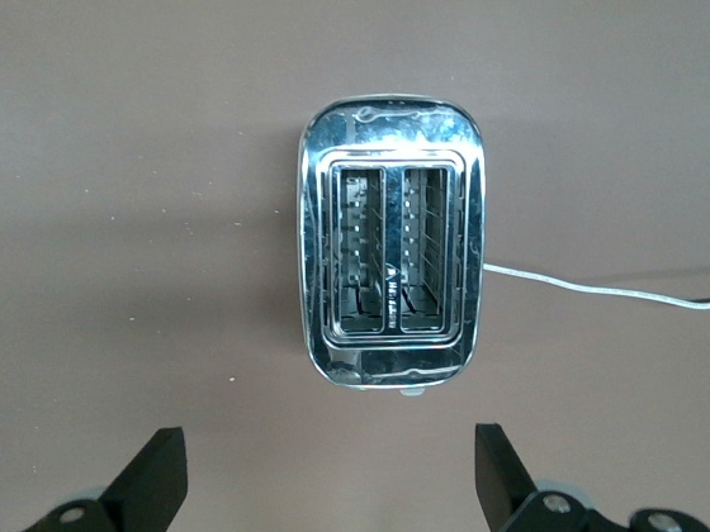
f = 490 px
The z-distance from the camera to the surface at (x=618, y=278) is 60 cm.
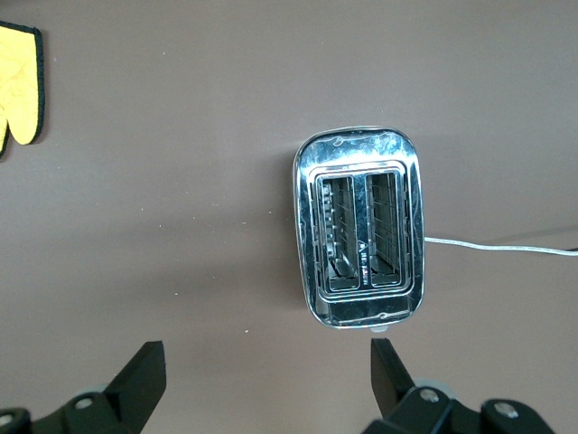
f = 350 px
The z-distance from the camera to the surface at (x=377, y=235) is 53 cm.
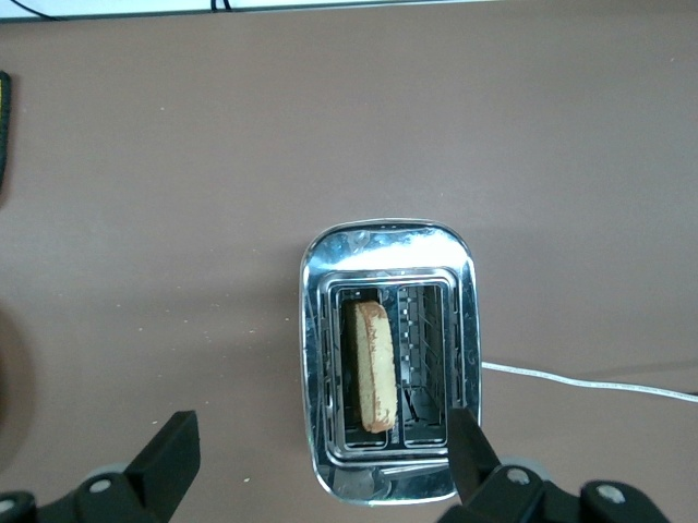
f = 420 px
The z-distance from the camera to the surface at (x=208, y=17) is 53 cm.
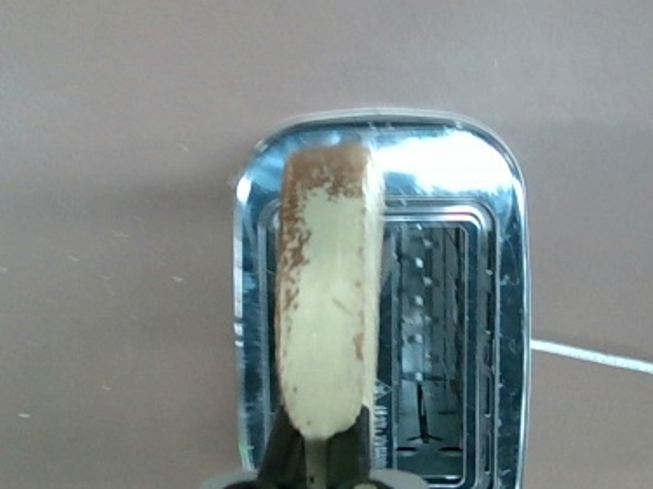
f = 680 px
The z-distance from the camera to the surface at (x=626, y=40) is 48 cm.
